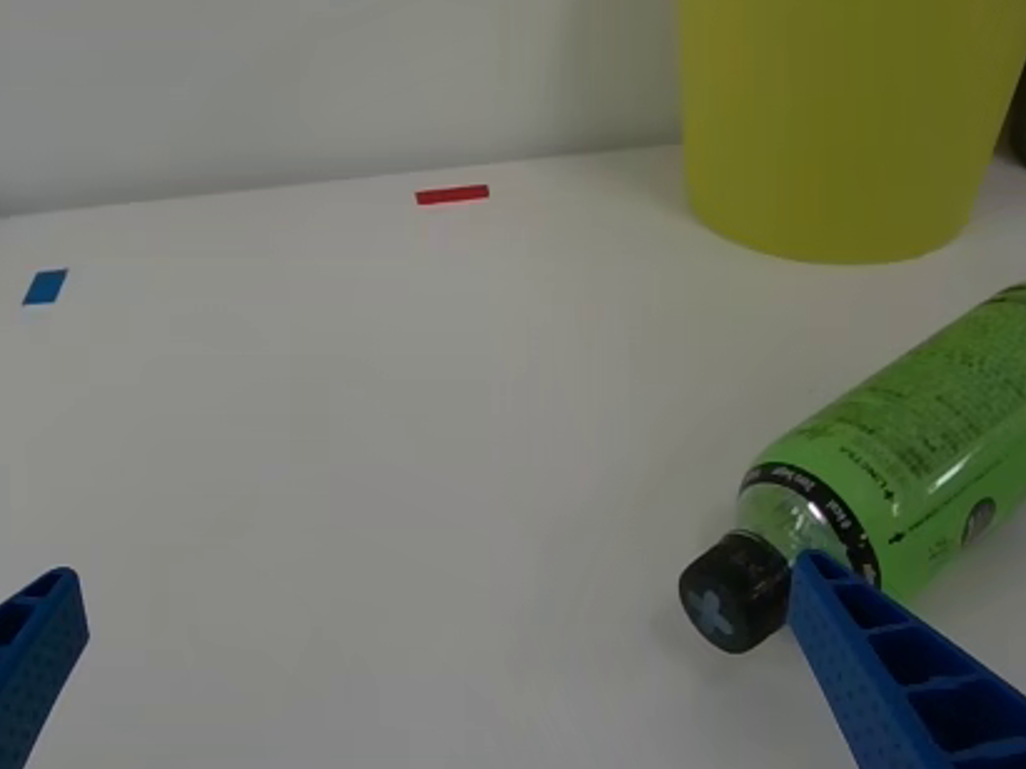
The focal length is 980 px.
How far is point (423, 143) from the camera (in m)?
0.652
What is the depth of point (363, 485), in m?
0.399
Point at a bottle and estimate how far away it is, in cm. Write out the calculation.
Position in the image: (924, 458)
Edge pixels: (837, 402), (944, 562)
Span in pixels = sqrt((944 - 837)^2 + (562 - 402)^2) = 192 px
Actual span: about 5.9 cm
Depth = focal length * actual span / span in pixels = 980 * 5.9 / 192 = 30.1 cm
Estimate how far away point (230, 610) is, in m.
0.348
